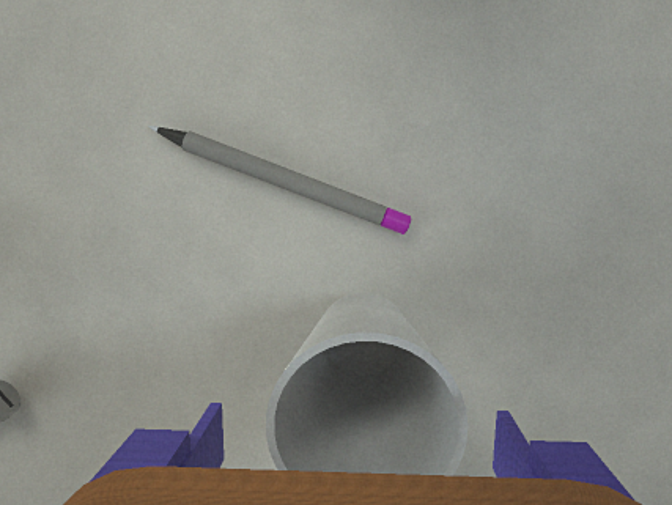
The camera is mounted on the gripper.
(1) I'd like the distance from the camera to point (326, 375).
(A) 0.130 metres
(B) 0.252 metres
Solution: (B)
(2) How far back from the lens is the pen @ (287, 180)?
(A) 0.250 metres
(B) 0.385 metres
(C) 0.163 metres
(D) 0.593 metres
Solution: (A)
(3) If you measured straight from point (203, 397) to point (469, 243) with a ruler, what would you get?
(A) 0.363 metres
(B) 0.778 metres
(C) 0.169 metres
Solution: (C)
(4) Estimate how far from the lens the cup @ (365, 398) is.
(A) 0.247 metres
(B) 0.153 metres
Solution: (A)
